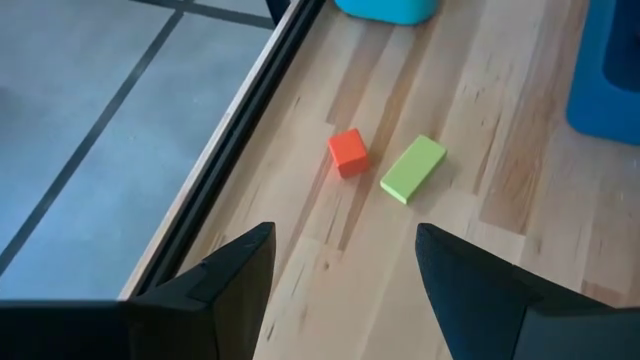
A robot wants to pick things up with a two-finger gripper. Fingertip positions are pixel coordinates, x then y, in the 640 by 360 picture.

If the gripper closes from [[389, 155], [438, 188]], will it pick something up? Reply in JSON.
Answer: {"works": true}

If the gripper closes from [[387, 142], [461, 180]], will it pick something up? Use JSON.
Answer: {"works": true}

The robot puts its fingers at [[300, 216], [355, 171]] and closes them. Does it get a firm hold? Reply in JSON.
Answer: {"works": false, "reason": "finger_hits_object"}

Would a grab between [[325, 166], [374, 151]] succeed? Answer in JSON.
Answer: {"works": true}

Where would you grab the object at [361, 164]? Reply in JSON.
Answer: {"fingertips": [[324, 167], [375, 148]]}

